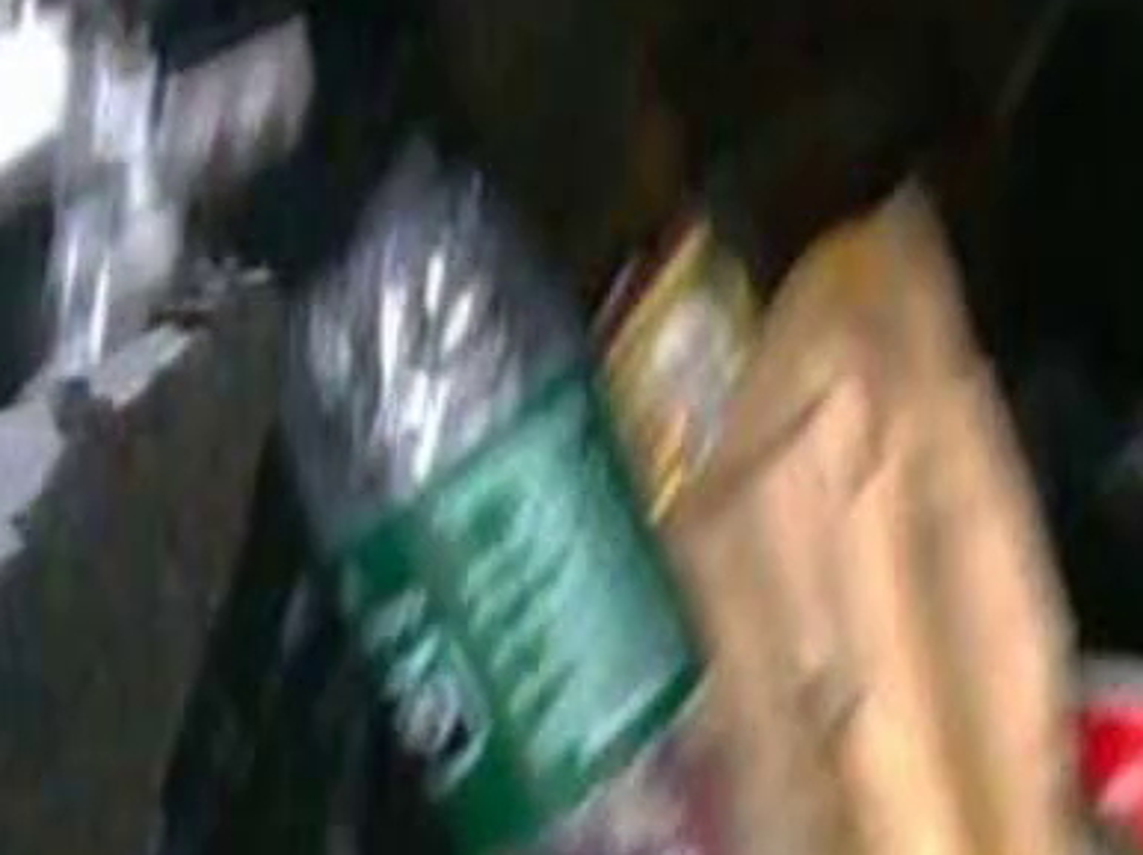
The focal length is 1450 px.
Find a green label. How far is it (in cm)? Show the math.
Pixel: (510, 605)
Endpoints: (379, 682), (658, 559)
Span in the image = √((658 - 379)² + (682 - 559)²) = 305 px
Actual span ≈ 5.8 cm
Depth = focal length × actual span / span in the image = 1450 × 5.8 / 305 = 27.6 cm
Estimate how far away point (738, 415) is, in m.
0.371
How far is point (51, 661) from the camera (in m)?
0.090
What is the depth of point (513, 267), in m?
0.296
